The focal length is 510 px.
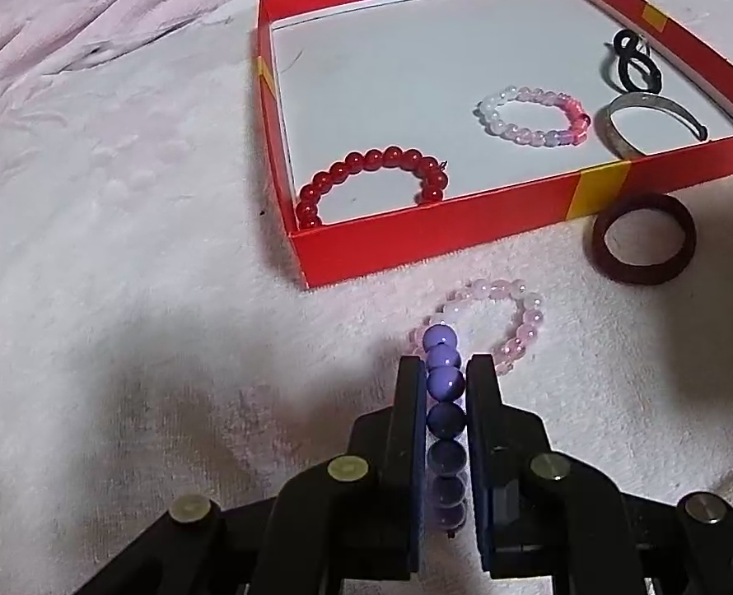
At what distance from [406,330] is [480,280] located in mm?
34

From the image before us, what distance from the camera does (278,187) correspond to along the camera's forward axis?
0.195m

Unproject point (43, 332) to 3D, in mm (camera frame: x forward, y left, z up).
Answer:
(207, 156, -21)

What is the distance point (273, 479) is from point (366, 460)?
8.9 centimetres

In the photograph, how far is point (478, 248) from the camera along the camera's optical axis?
202 mm

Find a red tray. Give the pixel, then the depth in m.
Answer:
(438, 243), 0.196 m

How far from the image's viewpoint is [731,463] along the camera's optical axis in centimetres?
13.3

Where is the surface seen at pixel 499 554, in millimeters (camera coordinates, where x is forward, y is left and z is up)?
(65, -18, -38)

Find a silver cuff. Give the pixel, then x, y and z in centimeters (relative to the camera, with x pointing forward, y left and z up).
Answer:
(645, 120), at (23.3, -15.1, 9.5)

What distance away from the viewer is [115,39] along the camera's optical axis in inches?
16.90

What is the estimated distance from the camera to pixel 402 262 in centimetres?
19.9

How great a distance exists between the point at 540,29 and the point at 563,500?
332 mm

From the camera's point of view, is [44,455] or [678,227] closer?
[44,455]

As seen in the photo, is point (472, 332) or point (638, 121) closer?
point (472, 332)

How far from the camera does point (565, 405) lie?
0.522 feet

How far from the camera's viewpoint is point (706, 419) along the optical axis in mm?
145

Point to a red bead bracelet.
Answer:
(373,174)

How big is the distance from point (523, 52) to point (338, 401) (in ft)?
0.806

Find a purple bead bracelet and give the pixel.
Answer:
(442, 383)

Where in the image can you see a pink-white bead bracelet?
(534, 115)

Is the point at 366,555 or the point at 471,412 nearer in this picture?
the point at 366,555

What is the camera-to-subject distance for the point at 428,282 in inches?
7.74

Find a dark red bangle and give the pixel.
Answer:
[645, 240]
